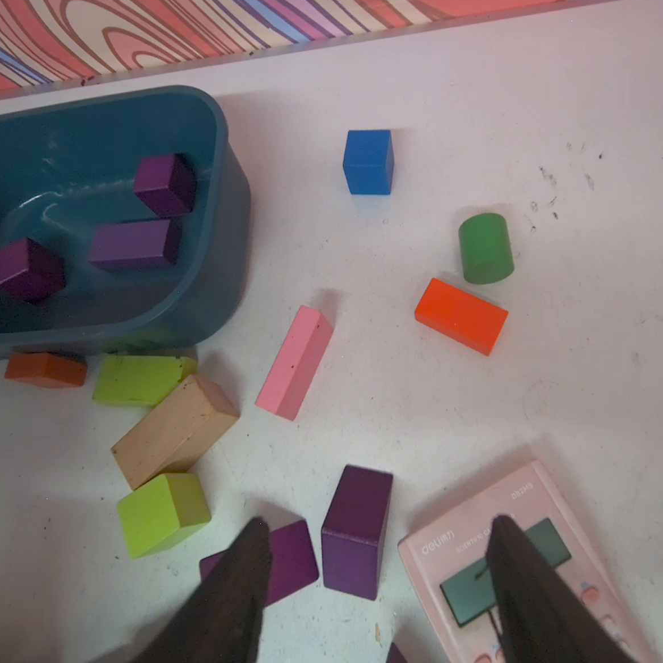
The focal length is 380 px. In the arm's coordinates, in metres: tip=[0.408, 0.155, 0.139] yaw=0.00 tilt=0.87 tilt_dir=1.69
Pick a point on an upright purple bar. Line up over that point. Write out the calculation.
Upright purple bar: at (357, 531)
Where the gripper would land: (411, 516)
Offset right in the picture ≈ -0.025 m
Offset up in the picture ≈ -0.005 m
Picture right, in the arm's axes = (cos(yaw), sin(yaw)) = (cos(0.00), sin(0.00)) = (1.000, 0.000)
Picture up, in the arm's axes = (-sin(yaw), cos(yaw)) = (0.000, 1.000)
Move = offset right × picture right + offset up × picture up = -0.025 × (1.000, 0.000) + (-0.005) × (0.000, 1.000) = (-0.025, -0.005) m
Goal = tip + move = (0.408, 0.155) + (-0.025, -0.005) = (0.383, 0.150) m
Distance to move = √((-0.025)² + (-0.005)²) = 0.025 m
Lined up before moving (within 0.02 m)? 0.025 ≥ 0.02, so no
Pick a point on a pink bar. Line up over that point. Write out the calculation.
Pink bar: at (296, 362)
Where the gripper would land: (411, 516)
Offset right in the picture ≈ -0.062 m
Offset up in the picture ≈ 0.076 m
Picture right, in the arm's axes = (cos(yaw), sin(yaw)) = (cos(0.00), sin(0.00)) = (1.000, 0.000)
Picture up, in the arm's axes = (-sin(yaw), cos(yaw)) = (0.000, 1.000)
Move = offset right × picture right + offset up × picture up = -0.062 × (1.000, 0.000) + 0.076 × (0.000, 1.000) = (-0.062, 0.076) m
Goal = tip + move = (0.408, 0.155) + (-0.062, 0.076) = (0.346, 0.231) m
Distance to move = √((-0.062)² + 0.076²) = 0.098 m
Lined up before moving (within 0.02 m)? 0.098 ≥ 0.02, so no
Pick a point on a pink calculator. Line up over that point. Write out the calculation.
Pink calculator: at (546, 494)
Where the gripper would land: (411, 516)
Offset right in the picture ≈ 0.068 m
Offset up in the picture ≈ 0.011 m
Picture right, in the arm's axes = (cos(yaw), sin(yaw)) = (cos(0.00), sin(0.00)) = (1.000, 0.000)
Picture up, in the arm's axes = (-sin(yaw), cos(yaw)) = (0.000, 1.000)
Move = offset right × picture right + offset up × picture up = 0.068 × (1.000, 0.000) + 0.011 × (0.000, 1.000) = (0.068, 0.011) m
Goal = tip + move = (0.408, 0.155) + (0.068, 0.011) = (0.476, 0.166) m
Distance to move = √(0.068² + 0.011²) = 0.069 m
Lined up before moving (within 0.02 m)? 0.069 ≥ 0.02, so no
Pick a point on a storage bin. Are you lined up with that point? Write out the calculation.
Storage bin: at (216, 265)
Where the gripper would land: (411, 516)
Offset right in the picture ≈ -0.109 m
Offset up in the picture ≈ 0.127 m
Picture right, in the arm's axes = (cos(yaw), sin(yaw)) = (cos(0.00), sin(0.00)) = (1.000, 0.000)
Picture up, in the arm's axes = (-sin(yaw), cos(yaw)) = (0.000, 1.000)
Move = offset right × picture right + offset up × picture up = -0.109 × (1.000, 0.000) + 0.127 × (0.000, 1.000) = (-0.109, 0.127) m
Goal = tip + move = (0.408, 0.155) + (-0.109, 0.127) = (0.299, 0.282) m
Distance to move = √((-0.109)² + 0.127²) = 0.167 m
Lined up (within 0.02 m)? 0.167 ≥ 0.02, so no
